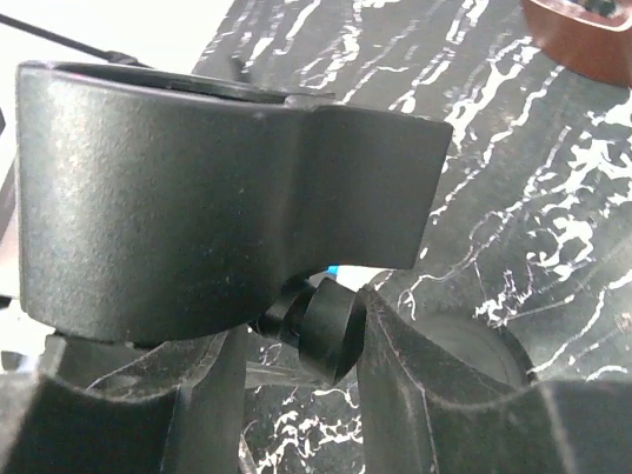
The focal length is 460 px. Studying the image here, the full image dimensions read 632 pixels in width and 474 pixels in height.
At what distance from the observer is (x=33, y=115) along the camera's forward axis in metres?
0.067

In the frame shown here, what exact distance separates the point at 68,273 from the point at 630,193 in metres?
0.340

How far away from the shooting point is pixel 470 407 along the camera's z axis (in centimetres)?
4.3

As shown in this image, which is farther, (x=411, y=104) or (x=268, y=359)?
(x=268, y=359)

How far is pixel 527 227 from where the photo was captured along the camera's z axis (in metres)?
0.343

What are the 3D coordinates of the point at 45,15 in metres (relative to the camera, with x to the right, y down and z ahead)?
(-0.347, -0.284, 0.578)

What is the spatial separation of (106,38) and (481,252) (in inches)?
22.83

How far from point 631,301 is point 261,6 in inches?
20.40

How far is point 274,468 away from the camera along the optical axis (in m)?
0.471

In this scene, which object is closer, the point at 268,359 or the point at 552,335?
the point at 552,335

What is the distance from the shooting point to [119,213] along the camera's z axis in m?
0.069

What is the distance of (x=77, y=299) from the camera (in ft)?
0.237

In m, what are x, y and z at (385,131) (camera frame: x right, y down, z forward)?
(0.017, -0.026, 0.113)

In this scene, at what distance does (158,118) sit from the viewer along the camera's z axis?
6.5cm

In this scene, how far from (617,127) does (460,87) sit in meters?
0.125

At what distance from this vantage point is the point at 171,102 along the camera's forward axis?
6.4cm

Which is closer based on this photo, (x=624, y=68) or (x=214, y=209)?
(x=214, y=209)
